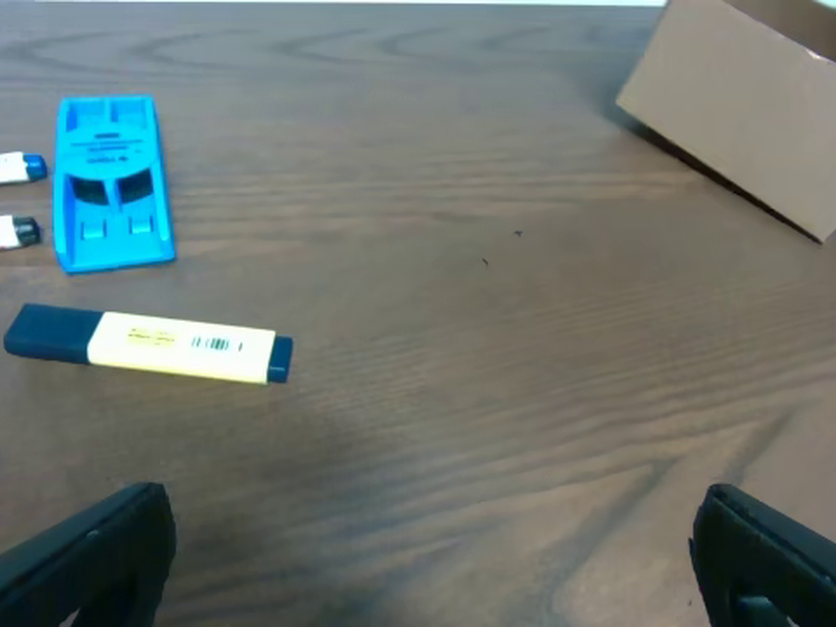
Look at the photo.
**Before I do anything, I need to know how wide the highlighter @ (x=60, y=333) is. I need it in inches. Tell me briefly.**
For the highlighter @ (x=60, y=333), the width is 0.9 inches.

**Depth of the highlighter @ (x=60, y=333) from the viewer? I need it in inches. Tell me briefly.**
The highlighter @ (x=60, y=333) has a depth from the camera of 9.3 inches.

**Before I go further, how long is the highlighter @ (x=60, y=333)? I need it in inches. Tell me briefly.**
Along its longest axis, the highlighter @ (x=60, y=333) measures 4.5 inches.

